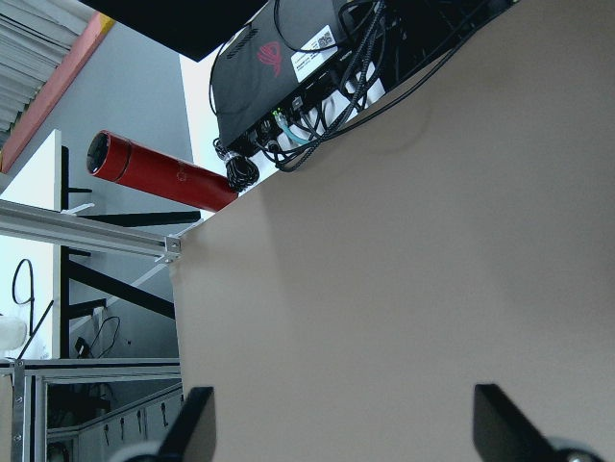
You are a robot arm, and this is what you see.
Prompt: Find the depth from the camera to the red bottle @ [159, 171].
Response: It's roughly 61.4 cm from the lens.

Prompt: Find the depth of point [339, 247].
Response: It's roughly 49.6 cm from the lens.

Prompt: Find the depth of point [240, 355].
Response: It's roughly 56.2 cm from the lens.

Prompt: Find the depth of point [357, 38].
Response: It's roughly 50.1 cm from the lens.

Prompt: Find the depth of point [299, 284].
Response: It's roughly 52.3 cm from the lens.

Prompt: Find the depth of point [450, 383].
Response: It's roughly 39.4 cm from the lens.

